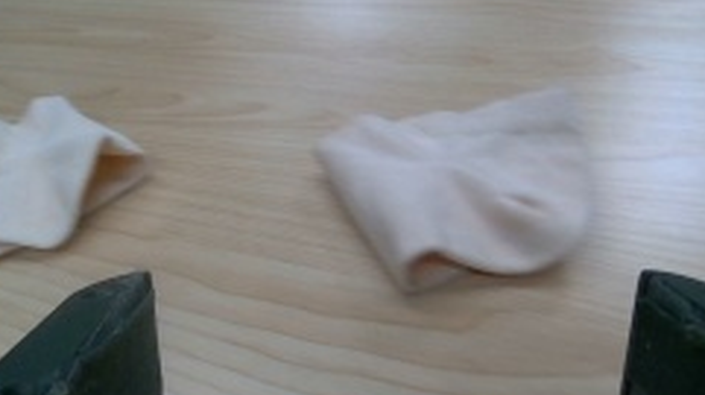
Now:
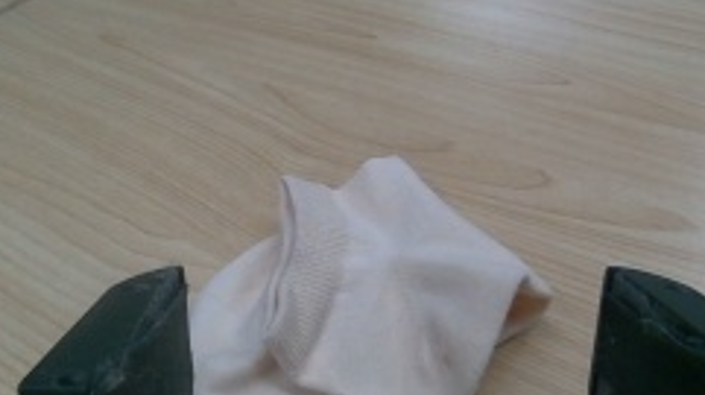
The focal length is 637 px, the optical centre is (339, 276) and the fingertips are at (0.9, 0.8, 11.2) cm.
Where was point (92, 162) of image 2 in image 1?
out of view
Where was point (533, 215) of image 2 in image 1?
[165, 120]
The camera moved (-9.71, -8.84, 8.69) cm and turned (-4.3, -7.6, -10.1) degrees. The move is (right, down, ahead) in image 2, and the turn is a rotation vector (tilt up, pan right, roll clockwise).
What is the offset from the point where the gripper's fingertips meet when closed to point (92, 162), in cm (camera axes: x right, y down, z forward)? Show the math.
In image 1: out of view, so can't triangulate
Depth by eye ≈ 27.7 cm
Right of the camera = (x − centre x) × depth ÷ focal length = (92 − 339) × 27.7 ÷ 637 = -10.7 cm
Down from the camera = (y − centre y) × depth ÷ focal length = (162 − 276) × 27.7 ÷ 637 = -5.0 cm
Offset = (right, down, depth) − fingertips = (-10.7, -5.0, 27.7) − (0.9, 0.8, 11.2) = (-11.6, -5.8, 16.5) cm
Is that point where the fingertips would close? no
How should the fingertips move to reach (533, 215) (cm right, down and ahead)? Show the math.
In image 1: (165, 120)
Lens distortion: small
Corrected for the turn = (165, 120) rotated by (4.3, 7.6, 10.1) degrees = (284, 52)
Parallax in x = 284 − 533 = -249 px
Pixels from centre = 284 − 339 = -55 px
Depth = (focal length × move right − pixels from centre × move ahead) ÷ parallax = (637 × (-9.71) − (-55) × 8.69) ÷ (-249) = (-6185.27 − (-477.95)) ÷ (-249) = -5707.32 ÷ (-249) = 22.9 cm
Right of the camera = (x − centre x) × depth ÷ focal length = (533 − 339) × 22.9 ÷ 637 = 7.0 cm
Down from the camera = (y − centre y) × depth ÷ focal length = (215 − 276) × 22.9 ÷ 637 = -2.2 cm
Offset = (right, down, depth) − fingertips = (7.0, -2.2, 22.9) − (0.9, 0.8, 11.2) = (6.1, -3.0, 11.7) cm
Is that point where the fingertips would close? no
